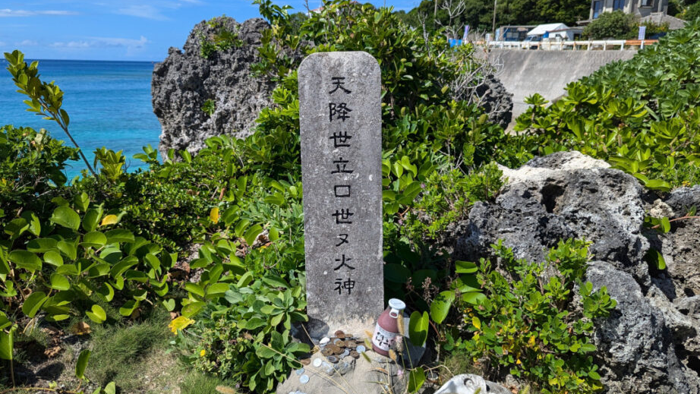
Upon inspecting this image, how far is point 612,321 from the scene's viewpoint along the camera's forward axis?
2.53 metres

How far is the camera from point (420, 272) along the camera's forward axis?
3.08 m

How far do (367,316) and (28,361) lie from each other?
2218 mm

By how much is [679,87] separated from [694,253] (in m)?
2.63

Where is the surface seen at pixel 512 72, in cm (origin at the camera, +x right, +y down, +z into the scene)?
(887, -680, 2375)

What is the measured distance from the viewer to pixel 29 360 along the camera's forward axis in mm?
2748

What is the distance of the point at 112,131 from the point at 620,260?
30.4m

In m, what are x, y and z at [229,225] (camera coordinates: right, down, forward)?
(-1.11, 0.27, 3.94)

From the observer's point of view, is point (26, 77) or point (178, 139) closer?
point (26, 77)

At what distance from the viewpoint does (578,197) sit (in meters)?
3.31

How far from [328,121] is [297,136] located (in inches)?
78.3

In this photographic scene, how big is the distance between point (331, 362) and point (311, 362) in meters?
0.12

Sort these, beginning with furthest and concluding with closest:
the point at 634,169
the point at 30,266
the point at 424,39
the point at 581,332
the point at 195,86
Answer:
the point at 195,86, the point at 424,39, the point at 634,169, the point at 30,266, the point at 581,332

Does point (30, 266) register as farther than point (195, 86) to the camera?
No

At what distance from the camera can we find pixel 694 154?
4.14m

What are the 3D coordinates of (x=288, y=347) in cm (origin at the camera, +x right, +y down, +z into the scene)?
(-38, 92, 262)

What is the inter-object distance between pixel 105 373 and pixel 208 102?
4.43 m

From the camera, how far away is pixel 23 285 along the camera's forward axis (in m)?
3.10

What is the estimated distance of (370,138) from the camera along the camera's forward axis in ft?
8.53

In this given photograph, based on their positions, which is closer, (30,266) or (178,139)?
(30,266)

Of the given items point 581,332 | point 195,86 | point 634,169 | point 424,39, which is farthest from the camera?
point 195,86

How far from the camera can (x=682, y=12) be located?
32.3 m

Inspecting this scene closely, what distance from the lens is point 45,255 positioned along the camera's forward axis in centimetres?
300
